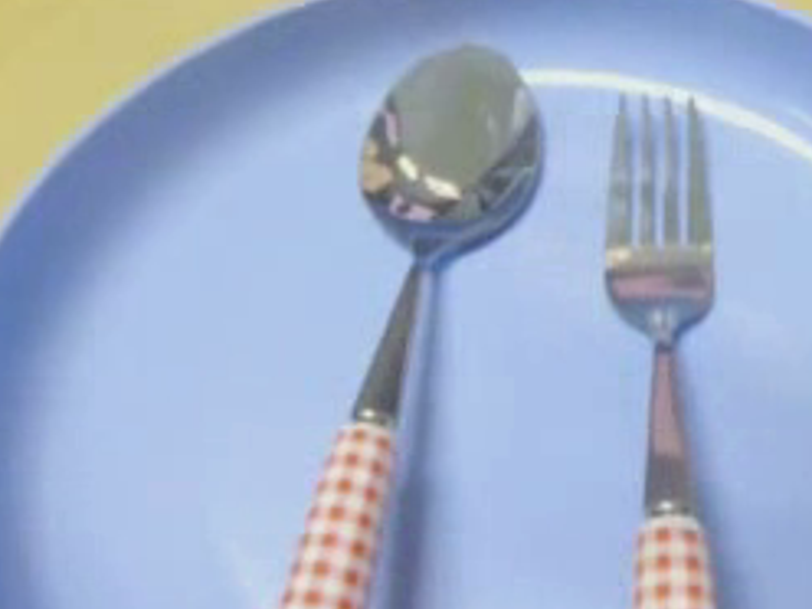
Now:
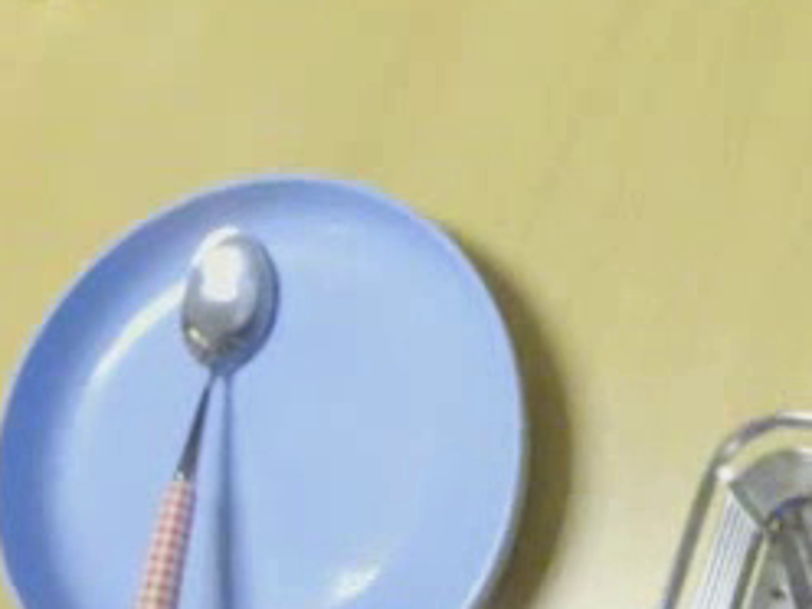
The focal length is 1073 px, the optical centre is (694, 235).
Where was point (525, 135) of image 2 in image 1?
out of view
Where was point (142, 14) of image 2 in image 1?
out of view
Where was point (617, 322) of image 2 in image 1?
out of view
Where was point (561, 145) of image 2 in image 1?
out of view
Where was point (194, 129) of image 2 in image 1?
out of view
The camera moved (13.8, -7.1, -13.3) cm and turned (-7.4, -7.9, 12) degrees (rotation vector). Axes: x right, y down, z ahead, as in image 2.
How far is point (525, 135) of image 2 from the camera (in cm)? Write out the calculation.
Match in image 1: out of view, so can't triangulate
Depth by eye ≈ 39.1 cm
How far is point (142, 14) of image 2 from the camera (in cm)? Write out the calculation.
Match in image 1: out of view, so can't triangulate
Depth by eye ≈ 48.0 cm
